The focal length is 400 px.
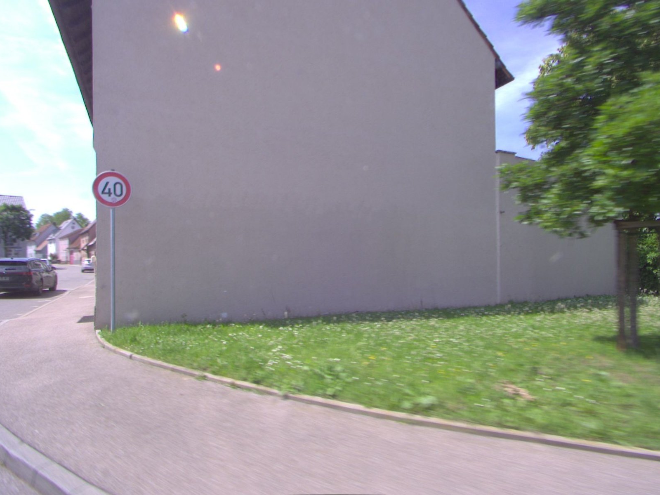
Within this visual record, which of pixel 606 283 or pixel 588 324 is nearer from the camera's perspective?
pixel 588 324

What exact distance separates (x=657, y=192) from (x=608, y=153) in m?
1.26

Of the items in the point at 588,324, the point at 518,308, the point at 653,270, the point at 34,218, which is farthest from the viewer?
the point at 34,218

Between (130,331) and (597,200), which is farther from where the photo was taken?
(130,331)

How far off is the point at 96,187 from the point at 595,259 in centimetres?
1570

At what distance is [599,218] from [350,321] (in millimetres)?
4462

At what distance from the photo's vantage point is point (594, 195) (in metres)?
4.71

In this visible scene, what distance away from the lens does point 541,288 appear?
491 inches

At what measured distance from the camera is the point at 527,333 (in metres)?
6.30

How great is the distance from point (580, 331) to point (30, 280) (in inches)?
686

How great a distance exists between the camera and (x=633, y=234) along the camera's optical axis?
523cm

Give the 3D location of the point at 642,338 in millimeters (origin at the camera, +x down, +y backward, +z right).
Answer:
(1189, -5455, 4274)

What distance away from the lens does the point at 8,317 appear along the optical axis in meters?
10.2

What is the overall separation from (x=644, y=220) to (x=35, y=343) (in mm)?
8943

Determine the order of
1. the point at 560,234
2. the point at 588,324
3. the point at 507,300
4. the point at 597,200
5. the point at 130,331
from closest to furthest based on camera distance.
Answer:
1. the point at 597,200
2. the point at 560,234
3. the point at 130,331
4. the point at 588,324
5. the point at 507,300

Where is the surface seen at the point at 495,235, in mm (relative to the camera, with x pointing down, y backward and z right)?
(-325, -11643, 4792)

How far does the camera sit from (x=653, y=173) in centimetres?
371

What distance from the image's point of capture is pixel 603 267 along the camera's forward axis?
14.9m

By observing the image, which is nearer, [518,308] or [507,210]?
[518,308]

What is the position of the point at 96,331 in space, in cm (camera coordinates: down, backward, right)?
(143, -716, -410)

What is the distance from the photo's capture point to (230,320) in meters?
8.34

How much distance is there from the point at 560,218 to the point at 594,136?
0.97m

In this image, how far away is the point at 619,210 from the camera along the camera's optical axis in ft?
14.2
